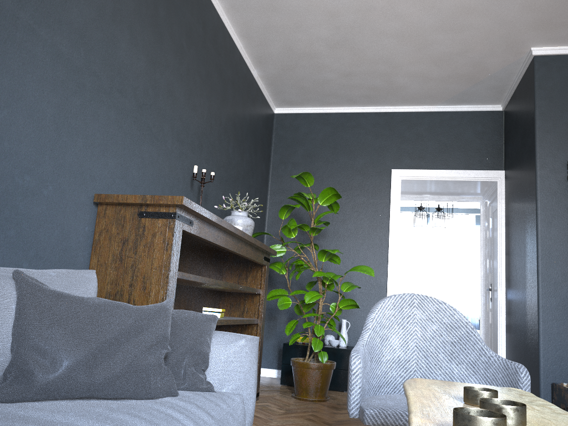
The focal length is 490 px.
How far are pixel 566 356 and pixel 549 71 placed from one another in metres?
2.28

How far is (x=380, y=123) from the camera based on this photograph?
215 inches

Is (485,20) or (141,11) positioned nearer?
(141,11)

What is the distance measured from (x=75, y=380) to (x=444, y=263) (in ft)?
29.2

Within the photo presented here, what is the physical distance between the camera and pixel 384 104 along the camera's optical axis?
5.41 m

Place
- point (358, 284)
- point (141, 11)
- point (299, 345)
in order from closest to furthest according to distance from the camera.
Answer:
point (141, 11) < point (299, 345) < point (358, 284)

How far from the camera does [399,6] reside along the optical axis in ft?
12.1

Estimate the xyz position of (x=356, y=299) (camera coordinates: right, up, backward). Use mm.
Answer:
(764, -821, -5152)

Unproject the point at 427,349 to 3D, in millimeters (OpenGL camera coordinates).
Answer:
(589, -525, -2013)

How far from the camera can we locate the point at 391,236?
16.9ft

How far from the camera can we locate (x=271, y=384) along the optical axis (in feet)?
15.2

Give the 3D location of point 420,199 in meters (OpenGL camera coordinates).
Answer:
(1.70, 0.27, -6.15)

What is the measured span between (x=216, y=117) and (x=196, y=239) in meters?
1.07

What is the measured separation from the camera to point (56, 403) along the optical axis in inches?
48.9

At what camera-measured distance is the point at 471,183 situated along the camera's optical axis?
5435 millimetres

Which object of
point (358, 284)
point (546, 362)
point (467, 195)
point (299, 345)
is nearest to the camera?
point (546, 362)

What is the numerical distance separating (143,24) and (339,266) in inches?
129

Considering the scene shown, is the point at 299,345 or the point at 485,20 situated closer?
the point at 485,20

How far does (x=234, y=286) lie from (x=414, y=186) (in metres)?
3.22

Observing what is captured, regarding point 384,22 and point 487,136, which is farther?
point 487,136

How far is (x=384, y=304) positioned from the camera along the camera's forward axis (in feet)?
6.63

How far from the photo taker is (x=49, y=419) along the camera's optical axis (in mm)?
1129

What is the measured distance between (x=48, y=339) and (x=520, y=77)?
4.55m
